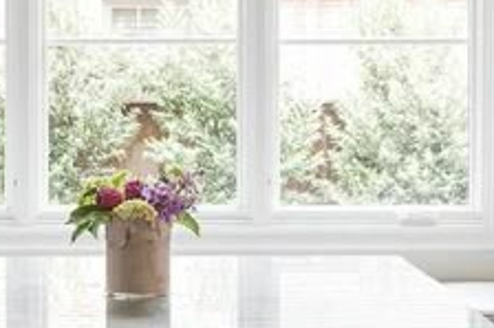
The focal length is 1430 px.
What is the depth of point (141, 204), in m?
3.521
